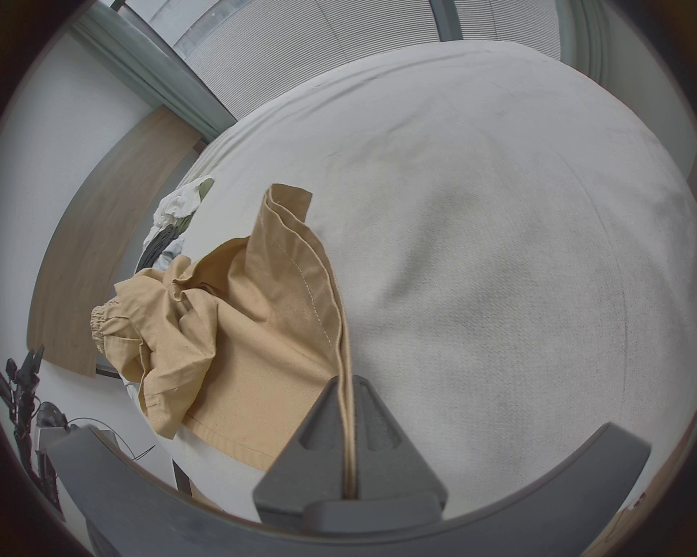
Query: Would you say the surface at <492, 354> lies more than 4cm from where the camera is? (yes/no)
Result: Yes
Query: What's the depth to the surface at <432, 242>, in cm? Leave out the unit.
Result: 11.9
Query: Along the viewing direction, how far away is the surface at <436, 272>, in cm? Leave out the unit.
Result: 11.1
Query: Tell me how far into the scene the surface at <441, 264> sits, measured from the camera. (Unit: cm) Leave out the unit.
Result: 11.1
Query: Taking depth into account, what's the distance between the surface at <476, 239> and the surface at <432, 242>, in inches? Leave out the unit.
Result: 1.2
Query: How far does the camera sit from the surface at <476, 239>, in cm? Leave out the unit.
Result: 10.6
